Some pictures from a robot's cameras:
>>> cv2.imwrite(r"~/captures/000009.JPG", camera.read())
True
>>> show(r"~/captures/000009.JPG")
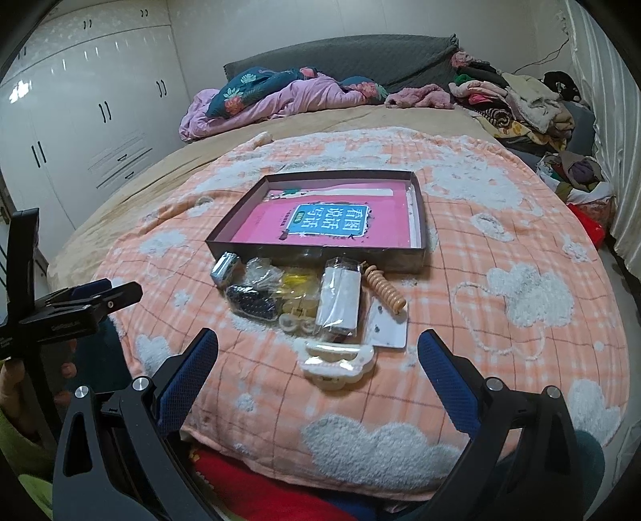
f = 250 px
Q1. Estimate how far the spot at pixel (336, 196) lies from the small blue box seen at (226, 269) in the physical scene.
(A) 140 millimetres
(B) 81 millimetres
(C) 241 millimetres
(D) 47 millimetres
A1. (C)

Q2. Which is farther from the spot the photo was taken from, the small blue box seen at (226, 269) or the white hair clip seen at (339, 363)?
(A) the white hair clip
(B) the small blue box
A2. (B)

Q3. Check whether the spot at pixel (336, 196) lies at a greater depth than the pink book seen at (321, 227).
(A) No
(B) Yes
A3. (B)

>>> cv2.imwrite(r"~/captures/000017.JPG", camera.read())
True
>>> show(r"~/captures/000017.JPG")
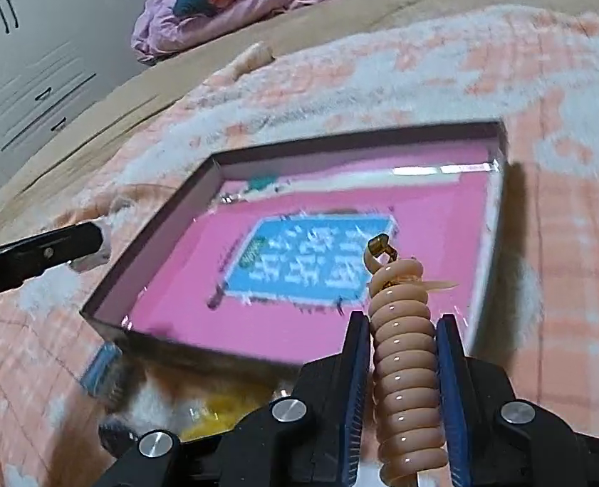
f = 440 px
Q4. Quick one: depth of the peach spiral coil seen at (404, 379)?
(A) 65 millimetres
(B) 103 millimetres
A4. (B)

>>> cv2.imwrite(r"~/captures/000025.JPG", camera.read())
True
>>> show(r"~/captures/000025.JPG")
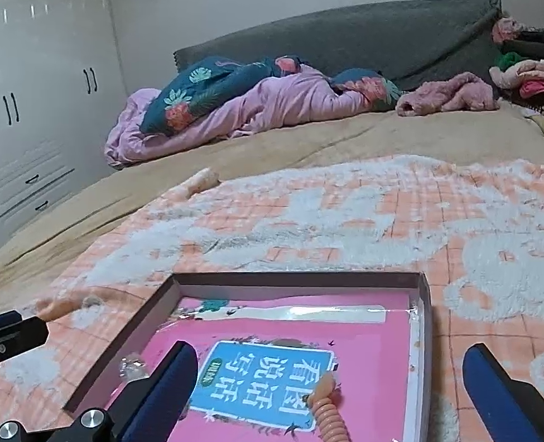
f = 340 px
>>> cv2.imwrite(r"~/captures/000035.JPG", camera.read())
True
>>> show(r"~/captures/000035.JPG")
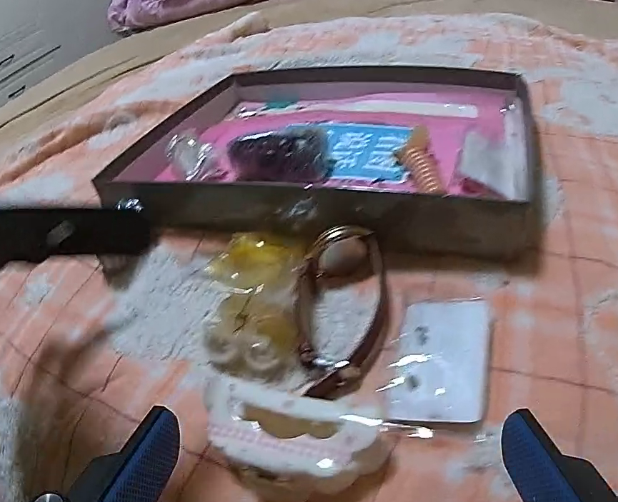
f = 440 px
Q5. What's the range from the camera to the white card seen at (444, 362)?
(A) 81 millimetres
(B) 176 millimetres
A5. (B)

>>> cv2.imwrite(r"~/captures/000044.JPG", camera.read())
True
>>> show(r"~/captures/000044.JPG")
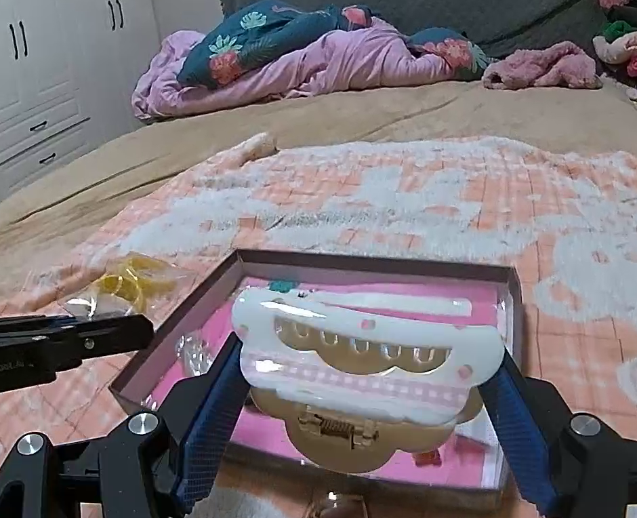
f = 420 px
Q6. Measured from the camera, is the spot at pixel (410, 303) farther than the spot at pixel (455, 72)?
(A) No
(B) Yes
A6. (A)

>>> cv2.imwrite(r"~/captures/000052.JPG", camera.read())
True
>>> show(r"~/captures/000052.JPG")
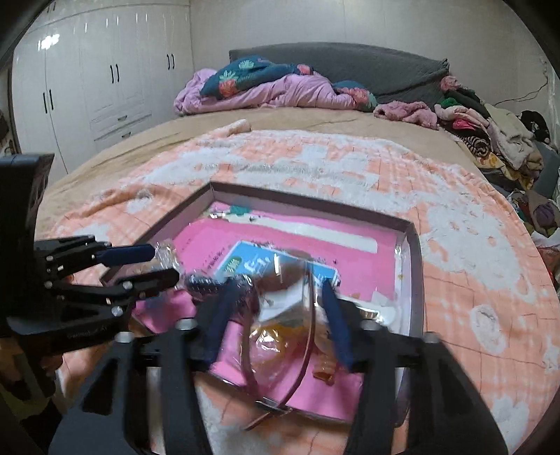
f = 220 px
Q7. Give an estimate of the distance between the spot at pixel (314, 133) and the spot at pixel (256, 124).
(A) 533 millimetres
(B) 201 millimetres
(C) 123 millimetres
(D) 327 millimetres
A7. (D)

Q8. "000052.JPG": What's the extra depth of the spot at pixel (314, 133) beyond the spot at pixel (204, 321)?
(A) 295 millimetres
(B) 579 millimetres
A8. (B)

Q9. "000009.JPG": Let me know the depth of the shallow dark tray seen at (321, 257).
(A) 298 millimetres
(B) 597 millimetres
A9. (A)

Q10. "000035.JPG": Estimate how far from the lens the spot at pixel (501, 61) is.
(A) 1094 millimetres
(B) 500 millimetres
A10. (B)

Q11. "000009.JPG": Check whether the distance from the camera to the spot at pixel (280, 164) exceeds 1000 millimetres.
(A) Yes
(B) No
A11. (B)

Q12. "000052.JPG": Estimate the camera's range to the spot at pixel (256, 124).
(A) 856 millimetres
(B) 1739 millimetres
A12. (A)

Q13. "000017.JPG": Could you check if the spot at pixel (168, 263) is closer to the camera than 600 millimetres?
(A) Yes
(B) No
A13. (A)

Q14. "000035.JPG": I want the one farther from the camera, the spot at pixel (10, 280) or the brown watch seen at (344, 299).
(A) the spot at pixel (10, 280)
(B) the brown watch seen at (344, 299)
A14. (A)

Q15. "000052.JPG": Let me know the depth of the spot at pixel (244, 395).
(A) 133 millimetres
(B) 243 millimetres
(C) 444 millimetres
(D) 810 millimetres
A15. (A)

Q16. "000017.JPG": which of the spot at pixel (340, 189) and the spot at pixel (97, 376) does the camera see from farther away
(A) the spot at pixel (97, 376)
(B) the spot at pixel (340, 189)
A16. (B)

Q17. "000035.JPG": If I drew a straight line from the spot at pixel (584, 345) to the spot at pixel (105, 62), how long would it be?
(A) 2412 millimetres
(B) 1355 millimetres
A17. (B)

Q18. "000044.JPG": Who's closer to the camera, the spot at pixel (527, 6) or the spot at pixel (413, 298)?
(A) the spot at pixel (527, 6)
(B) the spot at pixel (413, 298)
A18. (B)

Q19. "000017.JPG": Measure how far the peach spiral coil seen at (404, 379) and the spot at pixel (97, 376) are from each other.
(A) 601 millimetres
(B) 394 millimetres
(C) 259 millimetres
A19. (C)

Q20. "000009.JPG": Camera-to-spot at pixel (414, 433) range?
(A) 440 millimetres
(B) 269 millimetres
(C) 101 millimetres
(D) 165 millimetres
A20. (D)

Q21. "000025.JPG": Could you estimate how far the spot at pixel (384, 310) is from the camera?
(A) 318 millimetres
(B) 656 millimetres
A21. (A)

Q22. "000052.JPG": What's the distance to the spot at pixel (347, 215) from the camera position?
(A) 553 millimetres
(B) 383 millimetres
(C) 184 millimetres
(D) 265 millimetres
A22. (D)

